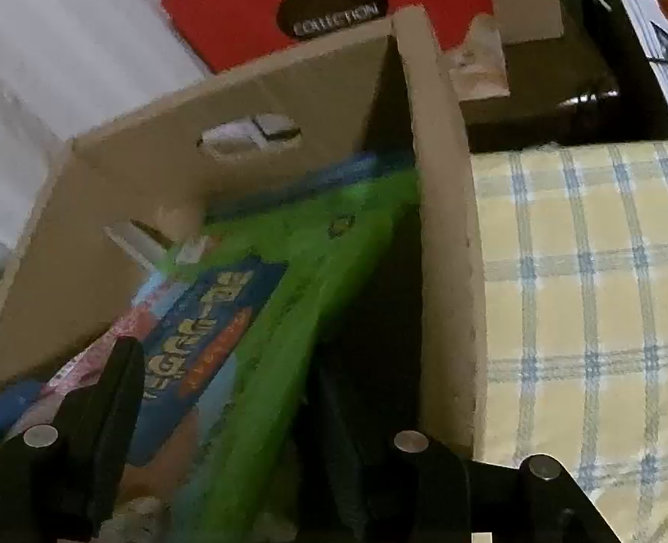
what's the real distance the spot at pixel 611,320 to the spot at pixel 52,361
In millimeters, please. 288mm
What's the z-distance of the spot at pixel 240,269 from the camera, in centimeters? 18.2cm
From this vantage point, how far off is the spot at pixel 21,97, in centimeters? 25.2cm
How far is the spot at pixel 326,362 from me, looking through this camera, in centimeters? 11.0cm
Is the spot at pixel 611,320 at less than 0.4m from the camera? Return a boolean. true
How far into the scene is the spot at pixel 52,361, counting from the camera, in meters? 0.224m
